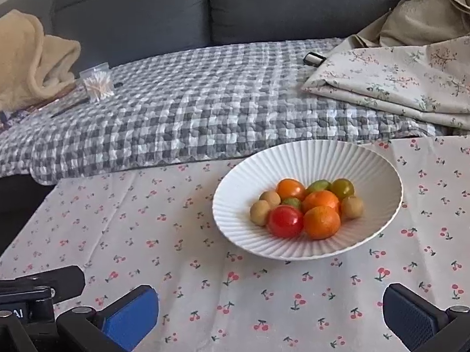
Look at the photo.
Input: Image-space vertical direction of the red tomato at [285, 221] relative to the white ribbed bowl at [373, 166]: up or down?
Output: down
Input: Does the white ribbed bowl at [373, 166] have to move left or right to be centred horizontally in the picture?
Output: left
Input: Versus the white ribbed bowl at [373, 166], is the red tomato at [285, 221] further right or further left in the image?
Output: left
Input: Is the red tomato at [285, 221] under 0.8 inches across?
Output: no
